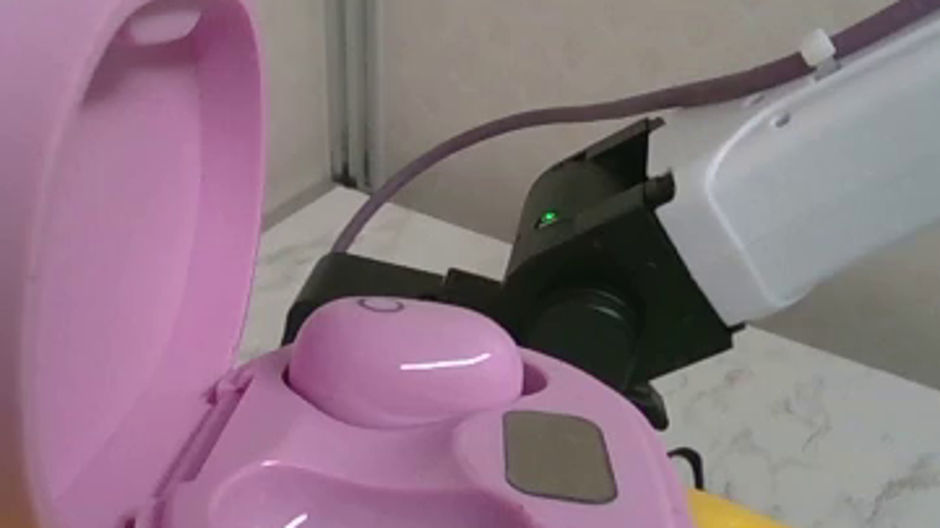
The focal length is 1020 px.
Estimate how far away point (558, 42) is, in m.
0.828
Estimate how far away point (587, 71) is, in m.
0.825
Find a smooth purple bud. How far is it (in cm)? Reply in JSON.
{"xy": [397, 362], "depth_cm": 8.6}
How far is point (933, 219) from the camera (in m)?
0.289
